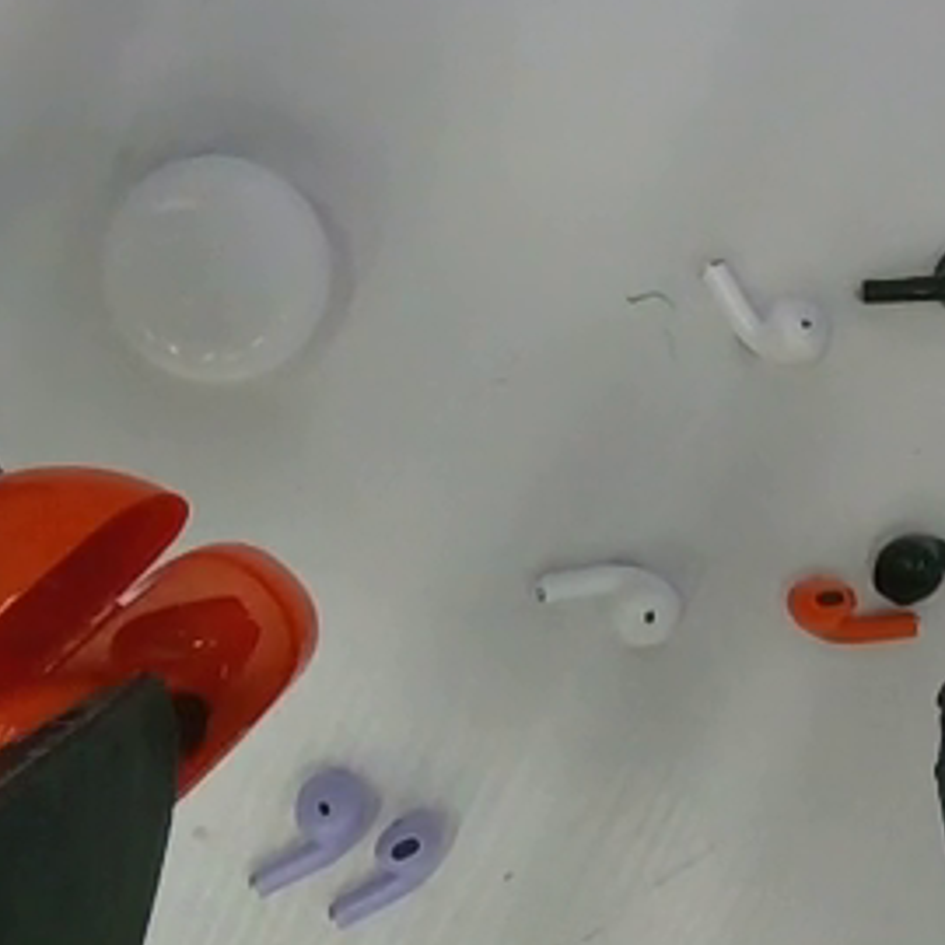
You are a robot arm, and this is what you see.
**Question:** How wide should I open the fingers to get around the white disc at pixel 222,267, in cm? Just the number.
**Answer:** 5.0

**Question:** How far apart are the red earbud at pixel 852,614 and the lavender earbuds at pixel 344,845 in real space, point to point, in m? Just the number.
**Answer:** 0.126

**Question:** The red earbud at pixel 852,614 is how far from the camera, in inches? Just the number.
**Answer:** 12.3

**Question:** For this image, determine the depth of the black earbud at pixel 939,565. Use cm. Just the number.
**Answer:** 31.1

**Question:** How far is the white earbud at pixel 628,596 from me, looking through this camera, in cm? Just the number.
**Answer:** 31.0

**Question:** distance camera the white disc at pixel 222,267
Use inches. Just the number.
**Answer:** 11.6

